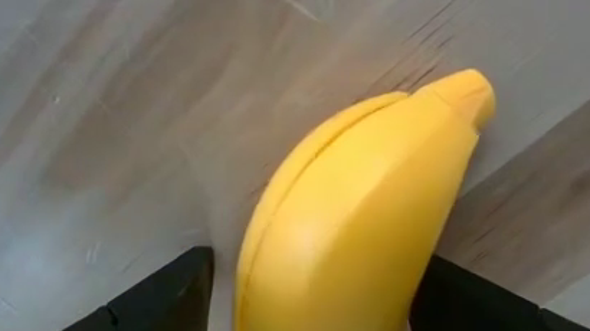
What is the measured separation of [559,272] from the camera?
115 millimetres

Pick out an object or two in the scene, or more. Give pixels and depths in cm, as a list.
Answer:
- yellow banana [348, 245]: 8.2 cm

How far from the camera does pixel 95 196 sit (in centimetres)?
9.3

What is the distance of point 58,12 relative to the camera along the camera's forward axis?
0.254 feet

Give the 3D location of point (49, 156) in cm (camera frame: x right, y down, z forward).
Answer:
(-4.8, -0.2, 8.8)

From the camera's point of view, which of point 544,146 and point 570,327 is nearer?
point 570,327

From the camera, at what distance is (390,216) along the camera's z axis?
0.083 metres

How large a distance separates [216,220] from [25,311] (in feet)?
0.168

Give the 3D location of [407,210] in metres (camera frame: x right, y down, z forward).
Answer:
(0.020, 0.008, 0.083)

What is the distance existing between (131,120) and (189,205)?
0.069ft

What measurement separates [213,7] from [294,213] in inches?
1.51

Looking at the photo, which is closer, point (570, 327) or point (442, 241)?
point (570, 327)

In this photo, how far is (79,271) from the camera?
100 mm

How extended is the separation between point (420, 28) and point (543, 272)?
2.73 inches

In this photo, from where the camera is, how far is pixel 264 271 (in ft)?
0.285

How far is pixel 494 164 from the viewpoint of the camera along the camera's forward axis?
10.0cm

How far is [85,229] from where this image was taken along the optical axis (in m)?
0.096
